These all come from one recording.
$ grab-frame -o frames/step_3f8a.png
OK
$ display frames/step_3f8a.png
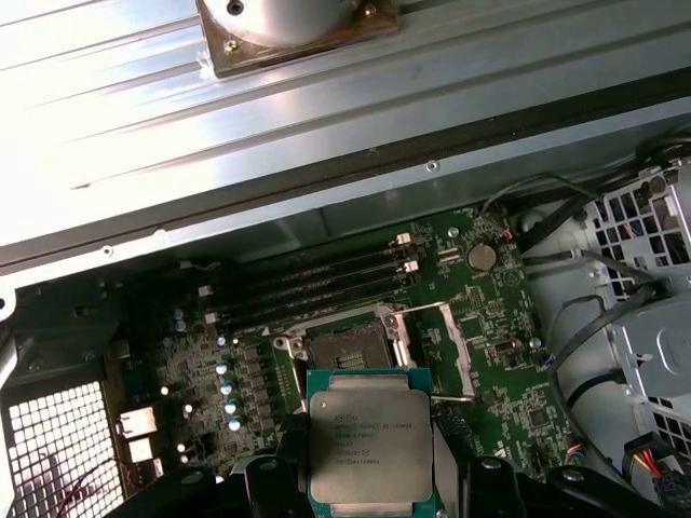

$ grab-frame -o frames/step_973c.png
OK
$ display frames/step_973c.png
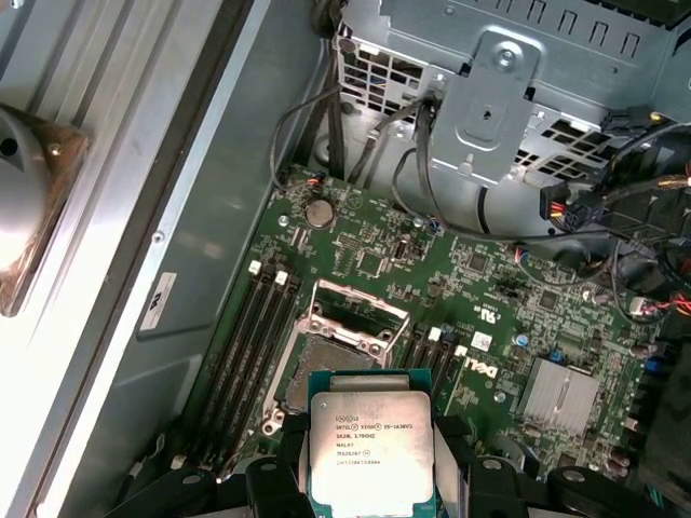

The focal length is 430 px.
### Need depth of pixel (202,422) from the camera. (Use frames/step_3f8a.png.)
about 31.2cm

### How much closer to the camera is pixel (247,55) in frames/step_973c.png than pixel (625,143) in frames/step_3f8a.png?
8.1cm

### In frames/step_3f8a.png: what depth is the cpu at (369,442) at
about 14.8cm

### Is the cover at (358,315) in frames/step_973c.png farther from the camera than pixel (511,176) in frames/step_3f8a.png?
yes

